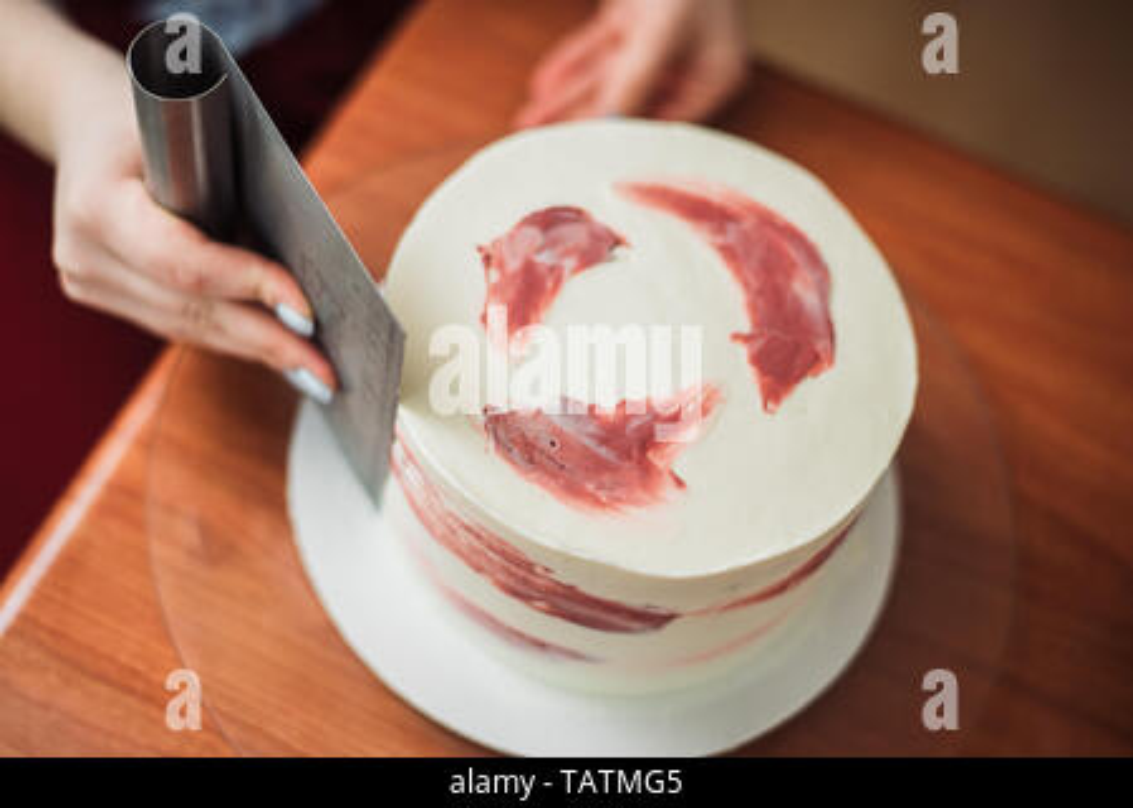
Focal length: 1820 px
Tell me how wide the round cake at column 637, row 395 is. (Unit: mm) 180
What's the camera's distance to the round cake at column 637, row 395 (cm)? 56.7
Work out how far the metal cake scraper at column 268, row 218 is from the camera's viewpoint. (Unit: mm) 567
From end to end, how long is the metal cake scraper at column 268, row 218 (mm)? 154
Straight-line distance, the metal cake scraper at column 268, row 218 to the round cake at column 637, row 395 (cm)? 12.8
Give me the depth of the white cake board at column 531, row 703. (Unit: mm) 612
